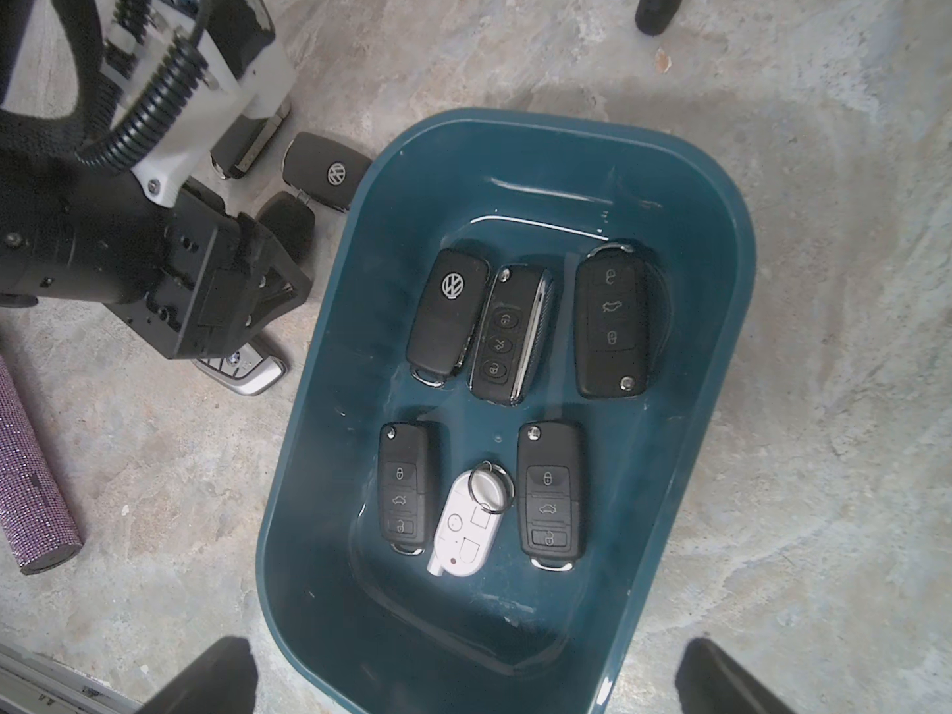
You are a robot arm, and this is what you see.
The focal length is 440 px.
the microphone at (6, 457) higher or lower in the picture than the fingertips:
higher
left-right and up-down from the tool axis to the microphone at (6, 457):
37 centimetres to the left; 11 centimetres down
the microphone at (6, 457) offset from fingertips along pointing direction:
23 centimetres
